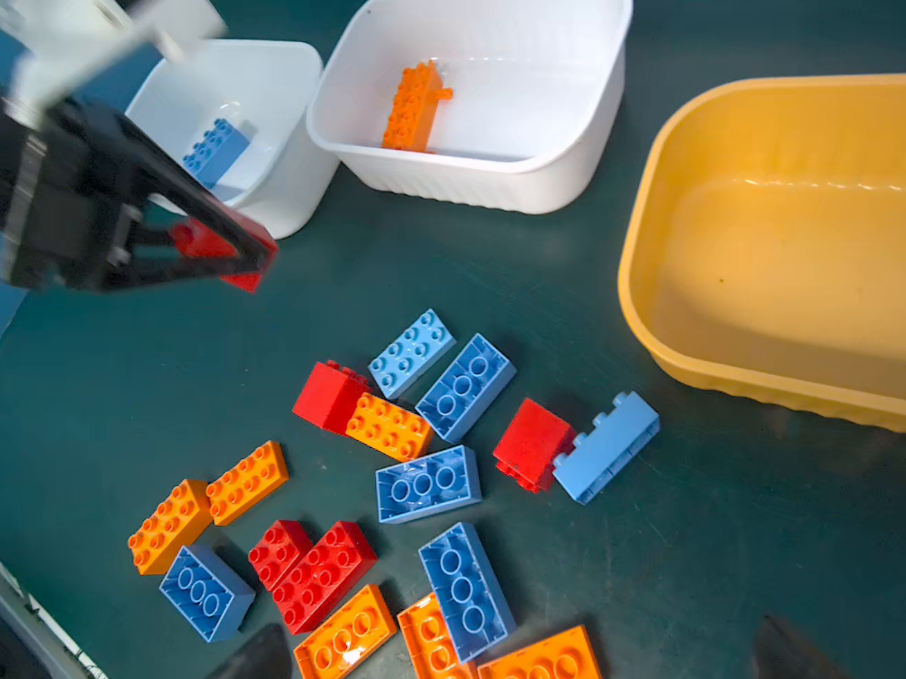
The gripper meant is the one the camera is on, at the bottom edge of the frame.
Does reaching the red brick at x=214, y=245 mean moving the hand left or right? left
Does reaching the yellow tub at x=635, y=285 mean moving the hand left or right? right
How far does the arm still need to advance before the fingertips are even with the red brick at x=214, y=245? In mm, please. 190 millimeters
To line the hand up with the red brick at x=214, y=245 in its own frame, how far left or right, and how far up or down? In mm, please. 156 millimeters to the left and 44 millimeters up
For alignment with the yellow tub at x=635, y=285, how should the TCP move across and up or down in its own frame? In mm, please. 70 millimeters to the right and 24 millimeters up
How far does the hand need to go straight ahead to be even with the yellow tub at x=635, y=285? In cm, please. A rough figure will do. 19 centimeters
